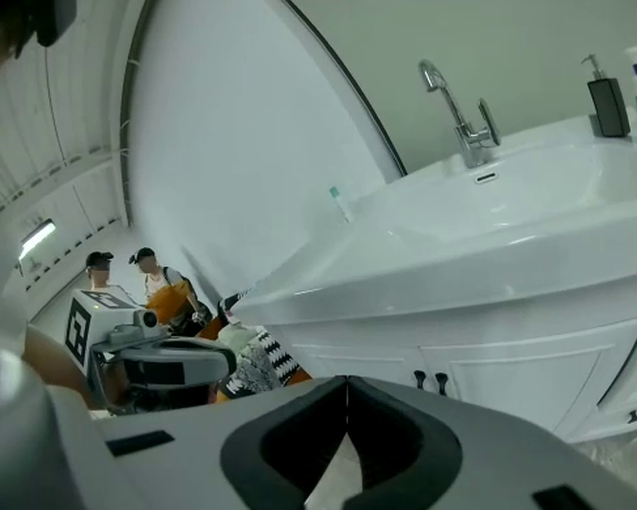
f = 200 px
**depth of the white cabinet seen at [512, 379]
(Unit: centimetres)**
15.3 cm from the camera.

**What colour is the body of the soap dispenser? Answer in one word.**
Black

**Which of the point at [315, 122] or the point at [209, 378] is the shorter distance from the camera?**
That's the point at [209, 378].

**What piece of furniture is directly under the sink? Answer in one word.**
Cabinet

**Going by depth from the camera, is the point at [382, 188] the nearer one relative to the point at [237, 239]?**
Yes.

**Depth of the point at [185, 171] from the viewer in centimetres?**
116.8 cm or so.

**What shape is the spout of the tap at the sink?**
Curved, like a hook

